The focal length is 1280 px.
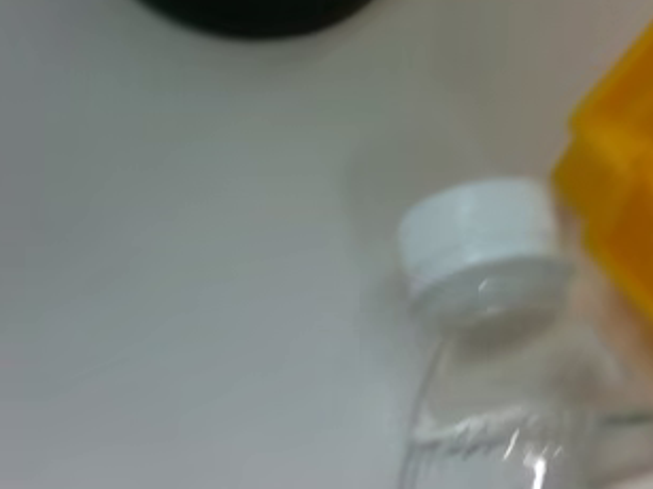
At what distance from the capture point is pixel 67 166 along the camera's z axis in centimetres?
28.7

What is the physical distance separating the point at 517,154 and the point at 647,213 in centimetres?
6.6

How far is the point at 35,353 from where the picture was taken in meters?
0.27

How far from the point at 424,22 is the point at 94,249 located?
0.323 ft

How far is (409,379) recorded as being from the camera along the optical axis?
0.28m

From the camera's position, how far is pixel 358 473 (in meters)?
0.27

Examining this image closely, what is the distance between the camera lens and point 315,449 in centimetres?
27.1

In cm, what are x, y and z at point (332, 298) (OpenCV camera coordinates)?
(0.1, 1.2, 28.4)

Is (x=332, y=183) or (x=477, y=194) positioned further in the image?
(x=332, y=183)

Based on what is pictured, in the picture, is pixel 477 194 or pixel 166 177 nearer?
pixel 477 194

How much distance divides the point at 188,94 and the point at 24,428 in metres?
0.08

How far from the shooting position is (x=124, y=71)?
297mm

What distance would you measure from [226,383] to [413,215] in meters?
0.06

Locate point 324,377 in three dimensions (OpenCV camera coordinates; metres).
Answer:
(0.000, 0.028, 0.277)

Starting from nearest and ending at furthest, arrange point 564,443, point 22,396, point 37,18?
point 564,443, point 22,396, point 37,18

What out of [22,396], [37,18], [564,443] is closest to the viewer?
[564,443]

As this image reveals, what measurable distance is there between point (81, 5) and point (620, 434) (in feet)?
0.52

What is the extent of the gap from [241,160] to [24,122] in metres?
0.05

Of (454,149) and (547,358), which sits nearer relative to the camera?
(547,358)

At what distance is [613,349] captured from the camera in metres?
0.29

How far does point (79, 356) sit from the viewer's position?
0.27 metres

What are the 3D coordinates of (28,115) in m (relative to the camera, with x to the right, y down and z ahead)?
(-0.067, -0.029, 0.290)

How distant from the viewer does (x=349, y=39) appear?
309 millimetres
